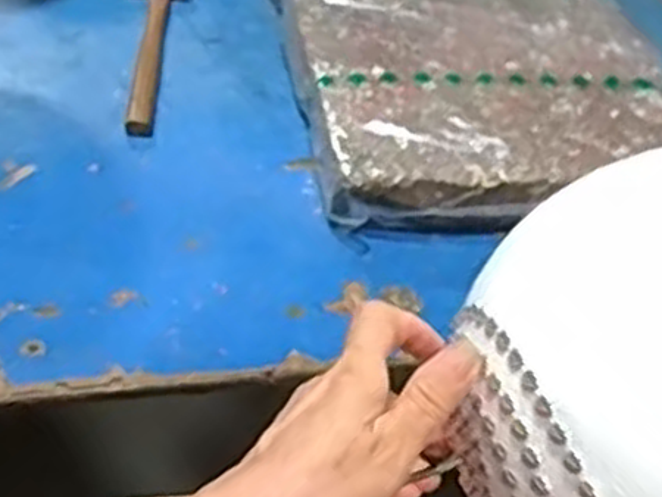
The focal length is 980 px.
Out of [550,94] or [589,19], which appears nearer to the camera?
[550,94]

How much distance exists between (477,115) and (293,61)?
199mm

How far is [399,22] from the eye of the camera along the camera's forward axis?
1013mm

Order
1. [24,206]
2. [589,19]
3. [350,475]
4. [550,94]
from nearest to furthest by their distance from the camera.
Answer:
1. [350,475]
2. [24,206]
3. [550,94]
4. [589,19]

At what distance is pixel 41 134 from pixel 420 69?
356 millimetres

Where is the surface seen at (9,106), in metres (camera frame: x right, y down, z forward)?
(-0.310, -0.138, 0.924)

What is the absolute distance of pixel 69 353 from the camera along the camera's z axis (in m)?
0.69

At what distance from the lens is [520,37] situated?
1.02m

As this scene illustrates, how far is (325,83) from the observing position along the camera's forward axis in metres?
0.93

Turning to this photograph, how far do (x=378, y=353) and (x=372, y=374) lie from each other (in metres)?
0.01

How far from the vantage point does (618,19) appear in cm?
107.5

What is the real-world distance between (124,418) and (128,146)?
30.5cm

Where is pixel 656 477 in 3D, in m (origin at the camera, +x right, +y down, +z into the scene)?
(0.106, 0.076, 0.337)

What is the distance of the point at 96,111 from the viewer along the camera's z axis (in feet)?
3.04

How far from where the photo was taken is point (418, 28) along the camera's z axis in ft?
3.31

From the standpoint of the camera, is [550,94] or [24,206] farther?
[550,94]

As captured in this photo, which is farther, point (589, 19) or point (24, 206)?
point (589, 19)

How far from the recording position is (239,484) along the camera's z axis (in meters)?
0.35

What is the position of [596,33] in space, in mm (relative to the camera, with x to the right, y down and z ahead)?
(258, -211, 1049)

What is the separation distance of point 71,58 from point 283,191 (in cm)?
29.1

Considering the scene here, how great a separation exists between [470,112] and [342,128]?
121mm

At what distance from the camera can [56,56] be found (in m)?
0.99

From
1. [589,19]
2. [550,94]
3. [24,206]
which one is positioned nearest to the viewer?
[24,206]
